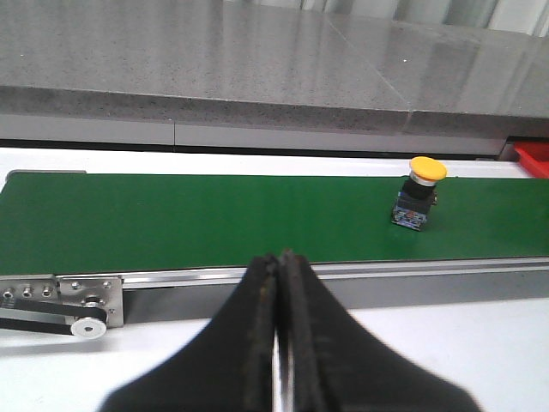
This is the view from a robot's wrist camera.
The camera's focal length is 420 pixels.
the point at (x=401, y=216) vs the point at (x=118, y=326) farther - the point at (x=401, y=216)
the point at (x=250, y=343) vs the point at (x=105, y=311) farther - the point at (x=105, y=311)
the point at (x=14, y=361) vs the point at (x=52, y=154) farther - the point at (x=52, y=154)
